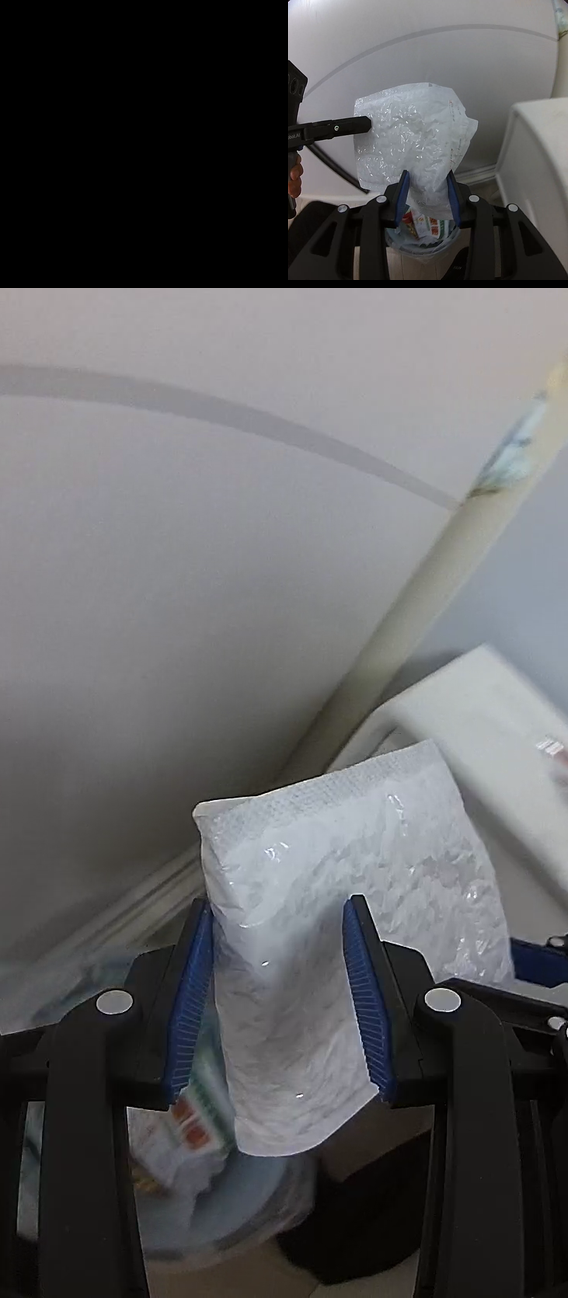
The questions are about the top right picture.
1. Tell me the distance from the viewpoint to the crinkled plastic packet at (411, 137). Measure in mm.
130 mm
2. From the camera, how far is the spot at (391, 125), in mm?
138 mm
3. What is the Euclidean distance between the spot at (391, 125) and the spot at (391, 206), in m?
0.087 m
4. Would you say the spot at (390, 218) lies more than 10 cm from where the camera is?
no
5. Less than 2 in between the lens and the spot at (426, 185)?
no
